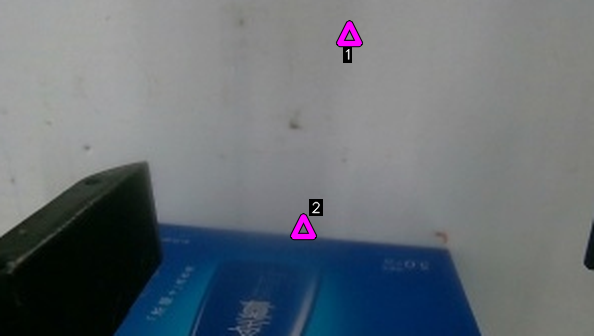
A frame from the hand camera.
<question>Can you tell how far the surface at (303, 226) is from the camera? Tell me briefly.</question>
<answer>32.2 centimeters from the camera.</answer>
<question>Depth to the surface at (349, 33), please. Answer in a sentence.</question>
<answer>It's about 27.7 centimeters away.</answer>
